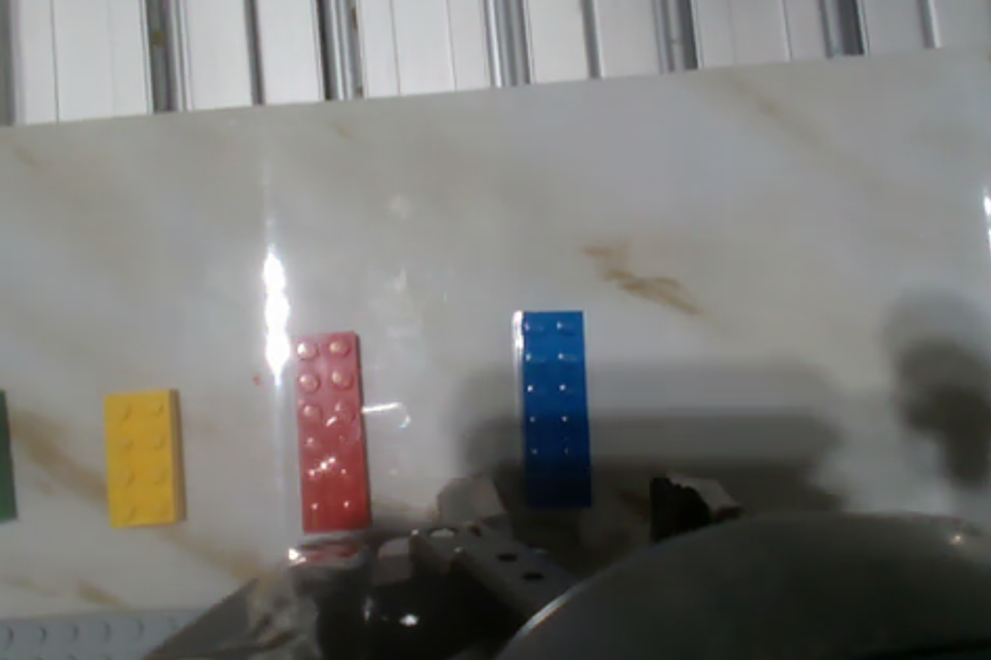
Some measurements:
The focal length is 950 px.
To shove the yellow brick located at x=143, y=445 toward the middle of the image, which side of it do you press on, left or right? left
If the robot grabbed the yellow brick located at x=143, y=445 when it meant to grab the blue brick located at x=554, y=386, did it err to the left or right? left
